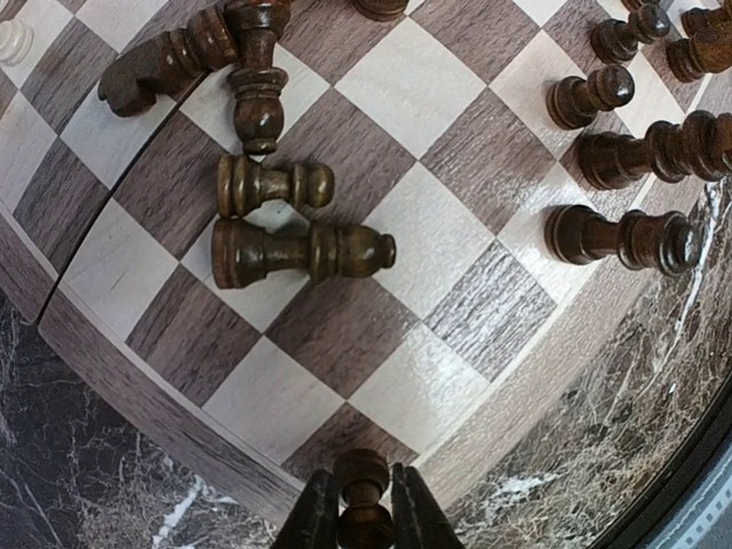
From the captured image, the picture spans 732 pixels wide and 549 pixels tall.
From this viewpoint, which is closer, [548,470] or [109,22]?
[109,22]

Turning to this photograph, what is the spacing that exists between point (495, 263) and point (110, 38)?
0.434 feet

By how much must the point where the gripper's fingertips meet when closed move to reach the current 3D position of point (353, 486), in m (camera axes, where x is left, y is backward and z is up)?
(0.003, -0.002, -0.002)

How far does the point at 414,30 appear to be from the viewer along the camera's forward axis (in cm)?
9.3

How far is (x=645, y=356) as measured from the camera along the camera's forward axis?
0.457ft

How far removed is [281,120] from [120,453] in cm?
14.3

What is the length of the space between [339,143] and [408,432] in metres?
0.083

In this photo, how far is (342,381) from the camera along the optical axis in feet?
0.345

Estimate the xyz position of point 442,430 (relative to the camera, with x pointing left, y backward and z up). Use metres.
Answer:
(-0.026, -0.110, -0.046)

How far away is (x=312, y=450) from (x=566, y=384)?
8.2cm

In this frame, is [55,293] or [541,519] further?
[541,519]

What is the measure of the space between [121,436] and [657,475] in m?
0.264

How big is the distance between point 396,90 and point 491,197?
0.038 metres

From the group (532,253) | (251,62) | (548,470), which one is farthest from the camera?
(548,470)

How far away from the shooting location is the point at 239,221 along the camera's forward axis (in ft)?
0.281

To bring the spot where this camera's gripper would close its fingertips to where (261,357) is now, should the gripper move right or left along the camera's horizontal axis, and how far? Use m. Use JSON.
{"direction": "left", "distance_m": 0.028}

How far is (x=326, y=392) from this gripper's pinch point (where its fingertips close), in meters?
0.027

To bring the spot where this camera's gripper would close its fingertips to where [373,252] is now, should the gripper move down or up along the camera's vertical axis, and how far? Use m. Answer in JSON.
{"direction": "up", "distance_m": 0.059}

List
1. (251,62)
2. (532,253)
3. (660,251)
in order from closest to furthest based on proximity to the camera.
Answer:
(660,251) → (251,62) → (532,253)

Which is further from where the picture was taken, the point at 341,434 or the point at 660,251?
the point at 341,434

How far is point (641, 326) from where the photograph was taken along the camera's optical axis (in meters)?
0.137

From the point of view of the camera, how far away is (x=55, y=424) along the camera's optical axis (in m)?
0.128

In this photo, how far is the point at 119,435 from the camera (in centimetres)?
13.0

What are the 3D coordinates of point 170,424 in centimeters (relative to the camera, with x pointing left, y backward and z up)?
(5.6, -10.4, -4.5)

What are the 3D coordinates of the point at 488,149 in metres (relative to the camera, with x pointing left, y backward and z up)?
(-0.036, -0.099, 0.034)

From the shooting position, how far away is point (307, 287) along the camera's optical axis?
0.101 metres

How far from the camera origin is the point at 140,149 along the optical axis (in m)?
0.093
